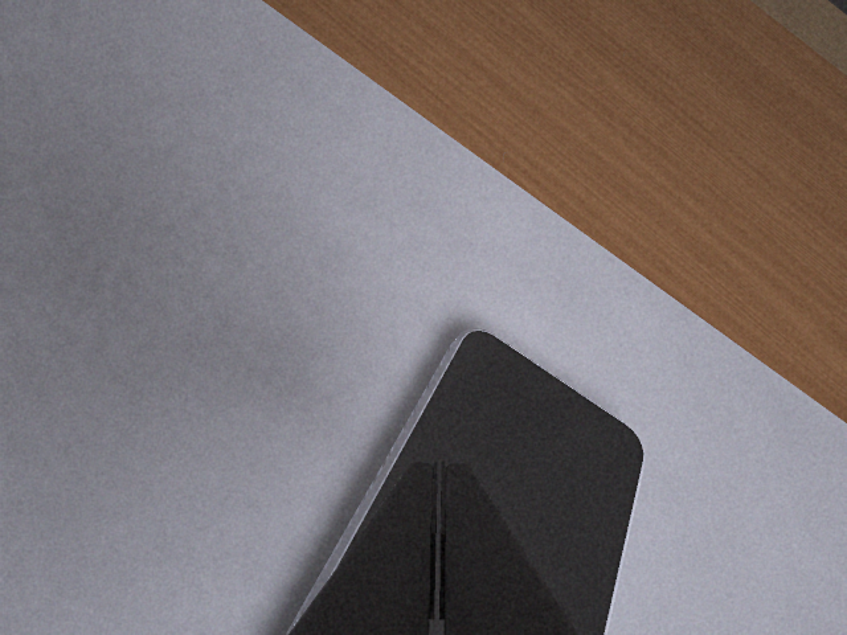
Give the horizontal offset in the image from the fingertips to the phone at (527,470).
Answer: That's 2.7 centimetres right.
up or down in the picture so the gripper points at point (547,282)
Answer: It has to go up to point at point (547,282).
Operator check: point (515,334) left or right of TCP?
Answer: I'm going with right.
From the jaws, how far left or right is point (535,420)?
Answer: It comes to 3.1 centimetres right.
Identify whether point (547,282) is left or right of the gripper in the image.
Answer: right
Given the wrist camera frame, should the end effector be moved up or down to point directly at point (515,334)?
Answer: The answer is up.
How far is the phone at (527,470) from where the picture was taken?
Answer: I'd estimate 17.6 centimetres.
